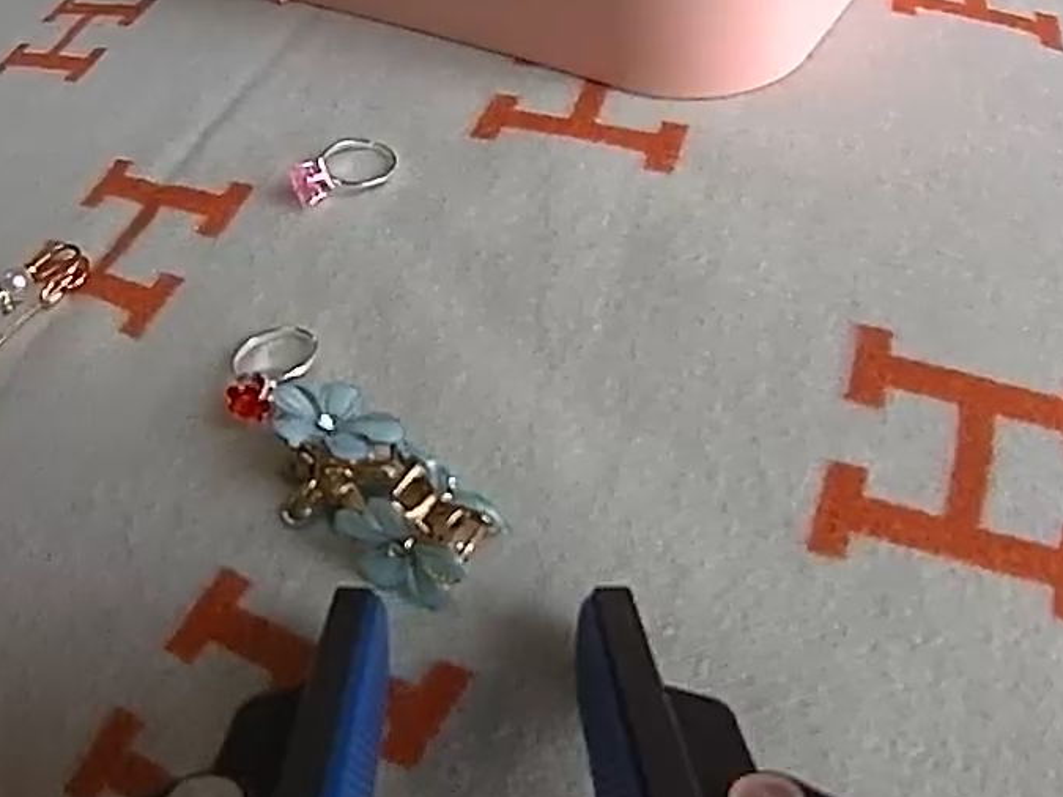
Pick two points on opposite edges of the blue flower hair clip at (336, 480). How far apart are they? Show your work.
True size ≈ 2.4 cm
Edges: (294, 527), (394, 418)
Size in the image = √((394 − 294)² + (527 − 418)²) = 148 px
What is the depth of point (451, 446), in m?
0.155
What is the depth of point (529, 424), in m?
0.155
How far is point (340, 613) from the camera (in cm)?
10.6
